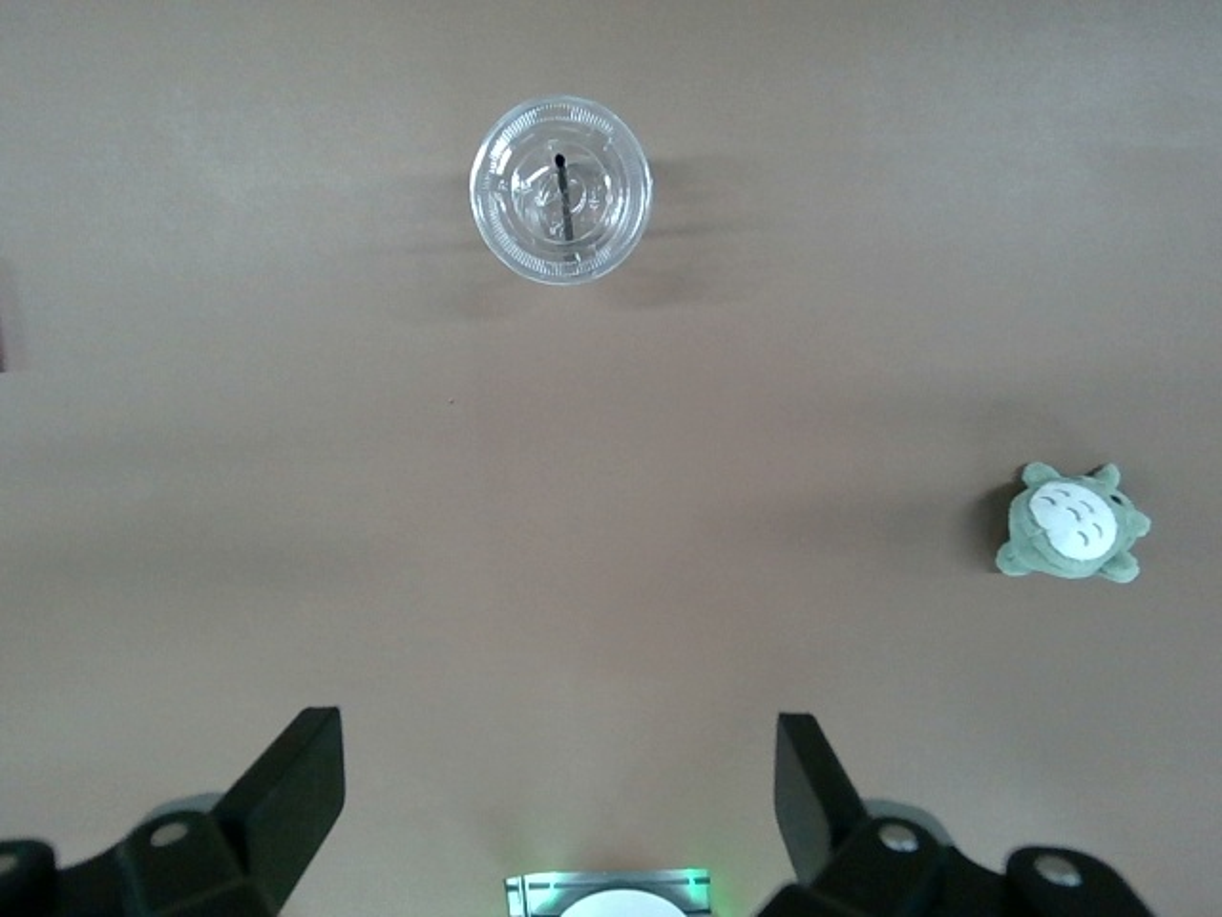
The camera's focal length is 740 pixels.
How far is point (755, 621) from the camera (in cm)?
62.6
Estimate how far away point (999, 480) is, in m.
0.592
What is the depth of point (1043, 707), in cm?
64.7
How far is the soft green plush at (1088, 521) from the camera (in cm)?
56.2
